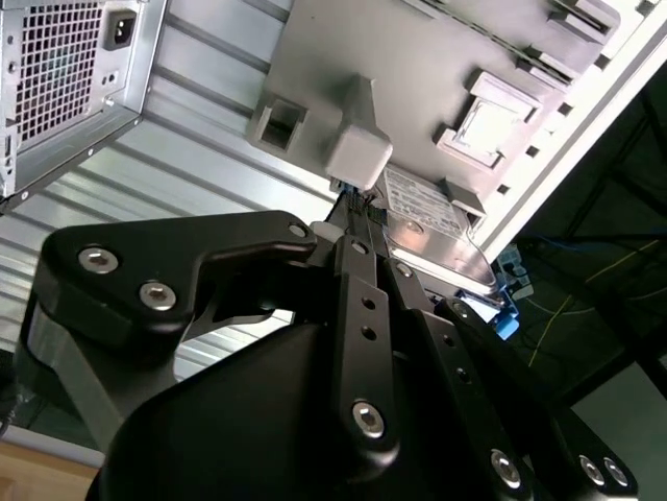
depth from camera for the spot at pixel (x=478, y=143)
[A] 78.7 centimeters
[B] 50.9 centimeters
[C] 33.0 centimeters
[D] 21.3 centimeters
[C] 33.0 centimeters
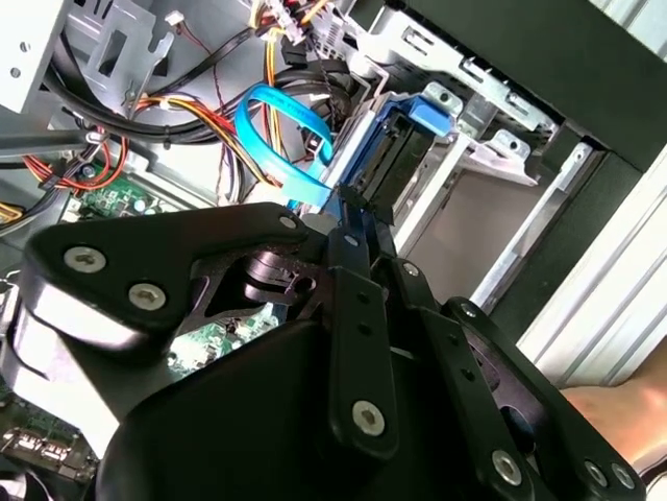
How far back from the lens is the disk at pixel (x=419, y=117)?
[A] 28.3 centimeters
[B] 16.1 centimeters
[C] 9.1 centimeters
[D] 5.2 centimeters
[B] 16.1 centimeters
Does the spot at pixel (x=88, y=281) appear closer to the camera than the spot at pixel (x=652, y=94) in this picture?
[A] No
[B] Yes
[B] Yes
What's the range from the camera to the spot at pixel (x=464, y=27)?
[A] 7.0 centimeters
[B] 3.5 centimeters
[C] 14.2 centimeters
[C] 14.2 centimeters
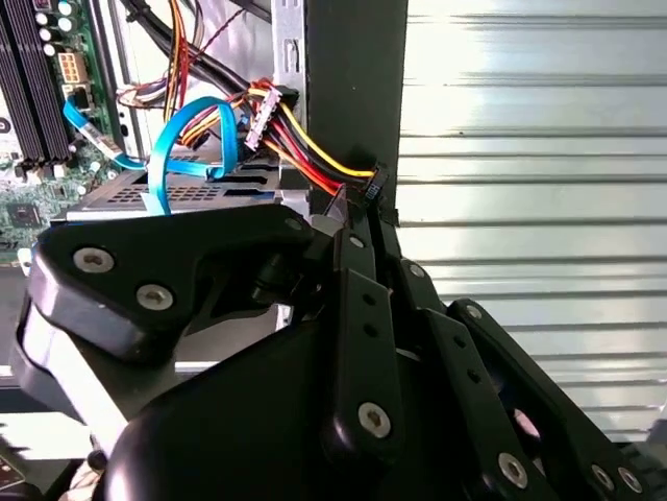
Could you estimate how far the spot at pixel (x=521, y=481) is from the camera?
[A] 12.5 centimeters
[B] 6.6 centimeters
[B] 6.6 centimeters
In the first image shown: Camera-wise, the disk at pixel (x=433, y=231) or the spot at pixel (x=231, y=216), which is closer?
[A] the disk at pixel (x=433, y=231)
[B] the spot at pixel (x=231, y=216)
[B] the spot at pixel (x=231, y=216)
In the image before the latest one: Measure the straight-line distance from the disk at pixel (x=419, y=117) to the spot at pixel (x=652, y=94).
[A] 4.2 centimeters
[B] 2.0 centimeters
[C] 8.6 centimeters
[C] 8.6 centimeters
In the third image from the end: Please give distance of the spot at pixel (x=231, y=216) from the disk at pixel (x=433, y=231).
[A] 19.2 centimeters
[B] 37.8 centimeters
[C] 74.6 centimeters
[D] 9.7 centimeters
[A] 19.2 centimeters
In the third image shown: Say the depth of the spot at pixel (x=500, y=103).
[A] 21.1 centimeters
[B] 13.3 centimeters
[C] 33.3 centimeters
[C] 33.3 centimeters
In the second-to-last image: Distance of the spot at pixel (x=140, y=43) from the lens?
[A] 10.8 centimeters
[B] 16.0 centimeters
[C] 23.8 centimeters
[C] 23.8 centimeters
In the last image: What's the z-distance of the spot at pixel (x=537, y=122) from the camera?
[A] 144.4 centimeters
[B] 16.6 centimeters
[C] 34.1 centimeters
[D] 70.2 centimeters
[C] 34.1 centimeters
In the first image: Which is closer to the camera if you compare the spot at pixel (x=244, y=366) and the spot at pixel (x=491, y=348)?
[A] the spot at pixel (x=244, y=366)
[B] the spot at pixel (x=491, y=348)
[A] the spot at pixel (x=244, y=366)
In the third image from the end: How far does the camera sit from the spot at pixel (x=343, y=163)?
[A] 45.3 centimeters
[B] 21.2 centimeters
[B] 21.2 centimeters
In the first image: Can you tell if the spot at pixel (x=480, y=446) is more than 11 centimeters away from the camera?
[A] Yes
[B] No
[B] No
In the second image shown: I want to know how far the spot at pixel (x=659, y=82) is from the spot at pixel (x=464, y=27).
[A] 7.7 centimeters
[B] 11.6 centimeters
[A] 7.7 centimeters
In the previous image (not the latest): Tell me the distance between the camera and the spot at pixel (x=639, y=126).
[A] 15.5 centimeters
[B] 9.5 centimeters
[A] 15.5 centimeters
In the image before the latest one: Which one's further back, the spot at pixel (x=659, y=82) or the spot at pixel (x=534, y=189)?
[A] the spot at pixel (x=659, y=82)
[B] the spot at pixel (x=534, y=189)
[B] the spot at pixel (x=534, y=189)
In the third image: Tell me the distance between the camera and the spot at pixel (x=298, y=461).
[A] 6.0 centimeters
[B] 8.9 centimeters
[A] 6.0 centimeters
